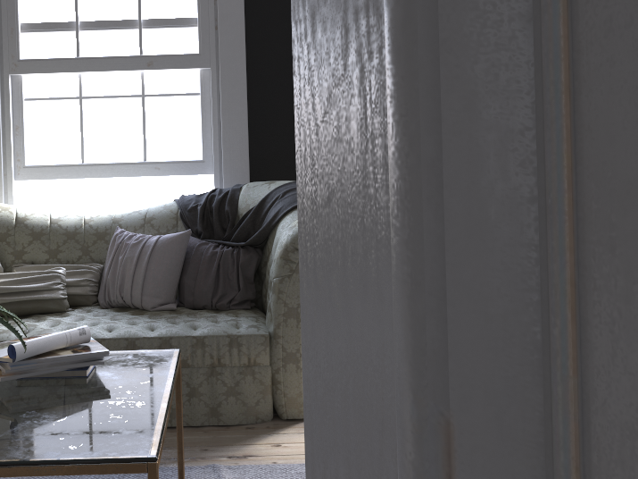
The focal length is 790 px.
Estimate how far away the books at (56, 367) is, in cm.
261.0
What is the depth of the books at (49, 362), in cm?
260.1
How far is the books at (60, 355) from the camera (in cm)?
259.9
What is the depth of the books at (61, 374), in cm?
260.6
